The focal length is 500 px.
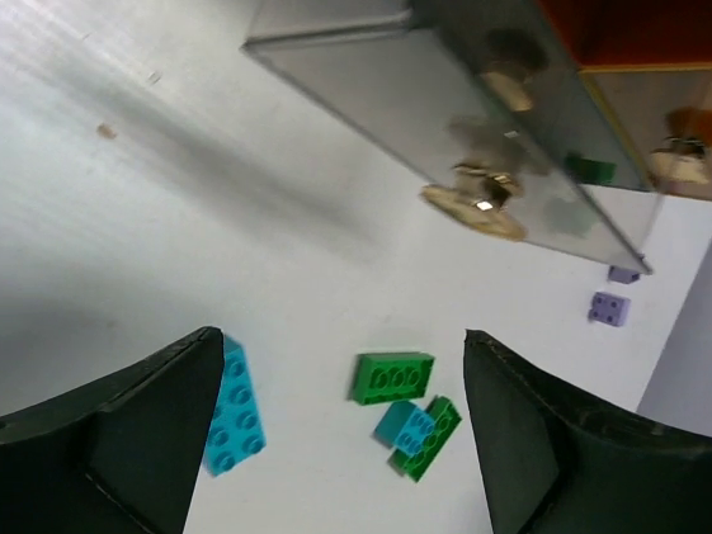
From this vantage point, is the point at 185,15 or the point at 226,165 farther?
the point at 226,165

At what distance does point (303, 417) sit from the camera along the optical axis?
302 mm

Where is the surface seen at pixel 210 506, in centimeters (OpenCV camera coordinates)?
(-8.1, 13.3, 27.1)

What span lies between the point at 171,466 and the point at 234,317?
14.6 centimetres

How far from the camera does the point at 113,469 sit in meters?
0.085

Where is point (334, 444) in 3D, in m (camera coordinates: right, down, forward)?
(-0.014, 0.118, 0.326)

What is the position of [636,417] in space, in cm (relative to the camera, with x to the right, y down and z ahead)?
(4.7, 2.5, 8.1)

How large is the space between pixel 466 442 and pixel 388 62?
0.403 metres

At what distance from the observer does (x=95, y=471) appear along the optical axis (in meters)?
0.079

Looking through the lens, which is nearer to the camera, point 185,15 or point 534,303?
point 185,15

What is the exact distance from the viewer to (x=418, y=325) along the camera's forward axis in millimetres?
352

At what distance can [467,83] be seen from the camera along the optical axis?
10.0 centimetres

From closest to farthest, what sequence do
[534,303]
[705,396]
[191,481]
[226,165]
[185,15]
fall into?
[191,481] < [185,15] < [226,165] < [534,303] < [705,396]

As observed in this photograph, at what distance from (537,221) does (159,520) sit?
0.500 feet

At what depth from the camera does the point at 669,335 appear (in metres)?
0.850

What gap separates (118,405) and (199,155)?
0.507 feet

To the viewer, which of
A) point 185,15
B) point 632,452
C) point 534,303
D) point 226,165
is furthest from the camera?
point 534,303

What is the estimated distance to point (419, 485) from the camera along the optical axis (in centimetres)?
40.8

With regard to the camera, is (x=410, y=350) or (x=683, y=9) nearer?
(x=683, y=9)

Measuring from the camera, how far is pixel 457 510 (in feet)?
1.527

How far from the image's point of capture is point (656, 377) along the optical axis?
832 millimetres

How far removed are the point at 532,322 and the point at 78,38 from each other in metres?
0.414

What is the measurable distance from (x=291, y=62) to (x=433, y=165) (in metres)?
0.061
